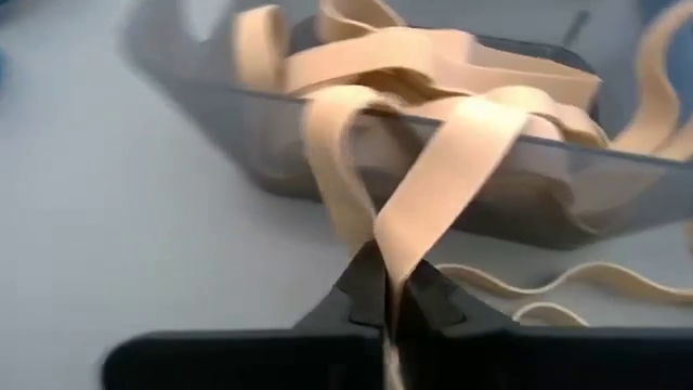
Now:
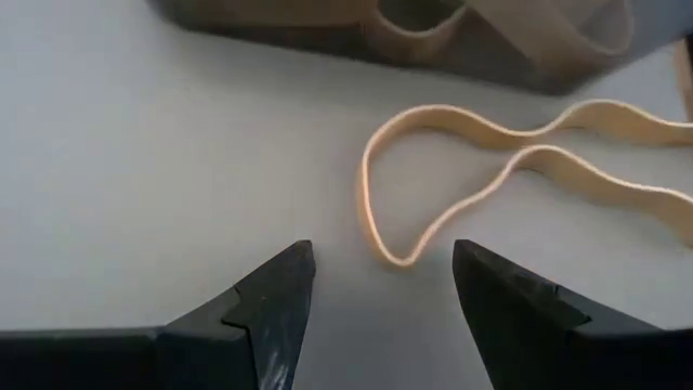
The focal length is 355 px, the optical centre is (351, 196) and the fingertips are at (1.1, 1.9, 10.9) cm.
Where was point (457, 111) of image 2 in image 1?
[465, 268]
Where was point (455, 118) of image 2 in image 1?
[464, 273]
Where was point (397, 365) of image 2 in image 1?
out of view
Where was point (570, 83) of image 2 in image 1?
[570, 245]
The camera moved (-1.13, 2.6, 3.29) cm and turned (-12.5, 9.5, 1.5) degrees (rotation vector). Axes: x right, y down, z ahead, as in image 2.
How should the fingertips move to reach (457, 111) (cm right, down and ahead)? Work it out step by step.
In image 1: (465, 268)
Lens distortion: small
Corrected for the turn = (465, 268) rotated by (12.5, -9.5, -1.5) degrees = (402, 186)
Shift in y = 186 - 111 = 75 px
Pixels from centre = 186 - 196 = -10 px
Depth = (focal length * move down - pixels from centre * move ahead) / shift = (355 * 2.6 - (-10) * 3.29) / 75 = (923 - (-32.9)) / 75 = 955.9 / 75 = 12.7 cm
Right of the camera = (x - centre x) * depth / focal length = (457 - 351) * 12.7 / 355 = 3.8 cm
Down from the camera = (y - centre y) * depth / focal length = (111 - 196) * 12.7 / 355 = -3.0 cm
From the fingertips = (right, down, depth) - fingertips = (3.8, -3.0, 12.7) - (1.1, 1.9, 10.9) = (2.7, -4.9, 1.8) cm
Would closing now pinch that exact spot? no
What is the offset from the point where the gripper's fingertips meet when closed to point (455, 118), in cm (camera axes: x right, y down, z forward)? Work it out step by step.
In image 1: (464, 273)
Lens distortion: small
Corrected for the turn = (464, 273) rotated by (12.5, -9.5, -1.5) degrees = (401, 191)
Shift in y = 191 - 118 = 73 px
Pixels from centre = 191 - 196 = -5 px
Depth = (focal length * move down - pixels from centre * move ahead) / shift = (355 * 2.6 - (-5) * 3.29) / 73 = (923 - (-16.45)) / 73 = 939.45 / 73 = 12.9 cm
Right of the camera = (x - centre x) * depth / focal length = (455 - 351) * 12.9 / 355 = 3.8 cm
Down from the camera = (y - centre y) * depth / focal length = (118 - 196) * 12.9 / 355 = -2.8 cm
From the fingertips = (right, down, depth) - fingertips = (3.8, -2.8, 12.9) - (1.1, 1.9, 10.9) = (2.7, -4.7, 2.0) cm
Would closing now pinch that exact spot? no
